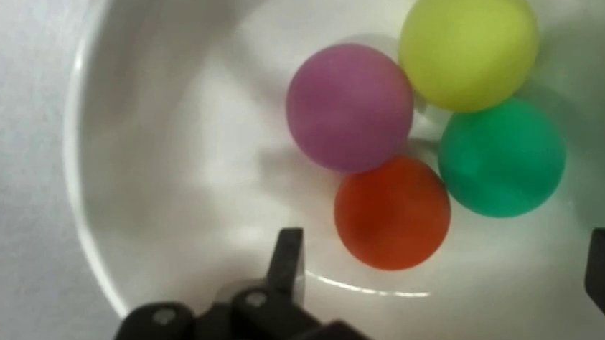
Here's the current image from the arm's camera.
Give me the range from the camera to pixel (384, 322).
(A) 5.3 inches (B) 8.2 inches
(B) 8.2 inches
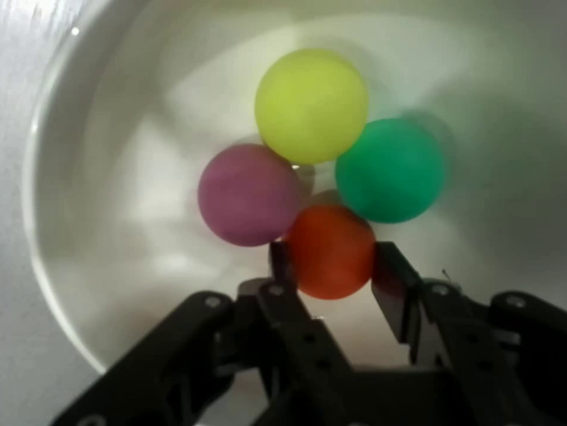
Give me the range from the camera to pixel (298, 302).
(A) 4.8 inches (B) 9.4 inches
(A) 4.8 inches
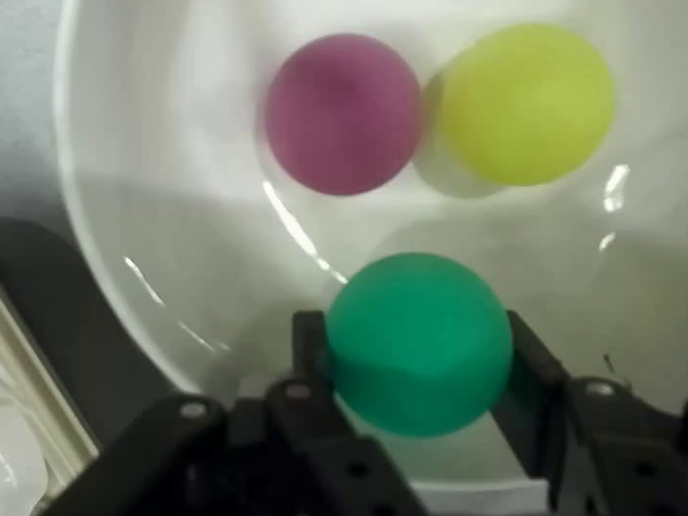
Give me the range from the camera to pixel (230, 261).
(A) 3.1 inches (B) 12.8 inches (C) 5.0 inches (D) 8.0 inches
(D) 8.0 inches
